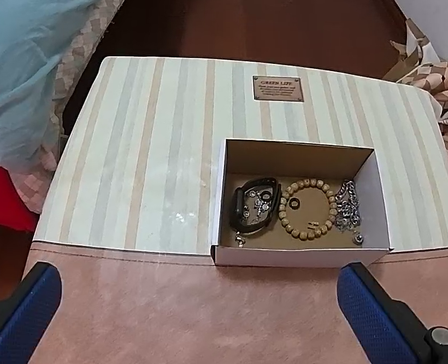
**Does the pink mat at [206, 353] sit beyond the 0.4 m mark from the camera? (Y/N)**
N.

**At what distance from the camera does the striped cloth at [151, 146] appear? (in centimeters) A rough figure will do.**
43 cm.

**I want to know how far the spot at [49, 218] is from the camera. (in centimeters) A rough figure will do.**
38 cm.

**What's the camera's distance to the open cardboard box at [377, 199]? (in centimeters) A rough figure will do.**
34 cm.

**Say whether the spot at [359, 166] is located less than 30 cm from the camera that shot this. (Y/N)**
N.

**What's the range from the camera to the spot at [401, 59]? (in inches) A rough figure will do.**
35 in.

